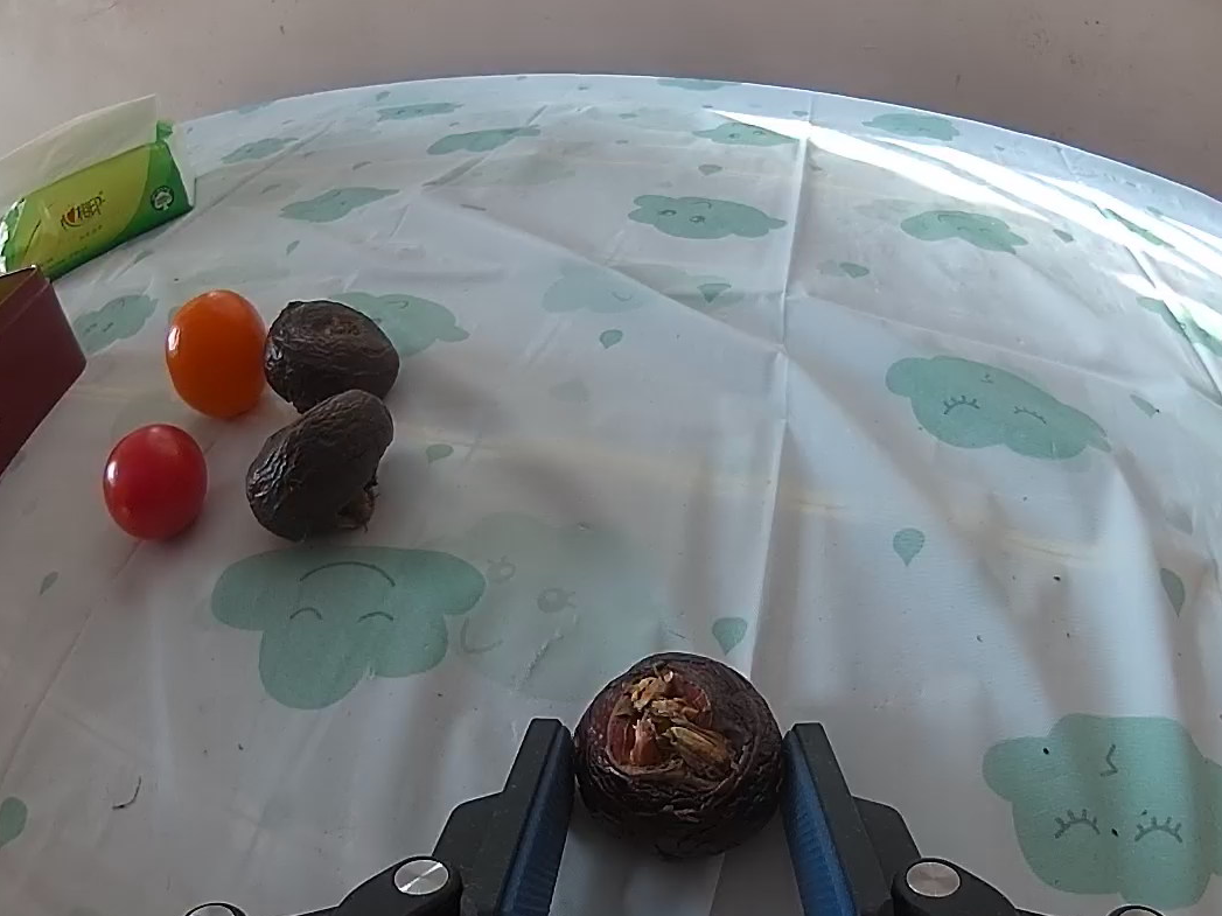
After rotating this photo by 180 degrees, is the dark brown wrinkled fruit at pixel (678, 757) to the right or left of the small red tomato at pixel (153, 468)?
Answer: left
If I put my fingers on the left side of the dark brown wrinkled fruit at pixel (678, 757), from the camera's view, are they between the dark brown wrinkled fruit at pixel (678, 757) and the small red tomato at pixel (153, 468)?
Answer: yes
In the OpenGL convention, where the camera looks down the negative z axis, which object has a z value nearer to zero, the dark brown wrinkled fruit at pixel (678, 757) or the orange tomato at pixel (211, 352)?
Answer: the dark brown wrinkled fruit
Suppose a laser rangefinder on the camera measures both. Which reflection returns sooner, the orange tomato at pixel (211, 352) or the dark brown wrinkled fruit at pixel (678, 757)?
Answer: the dark brown wrinkled fruit
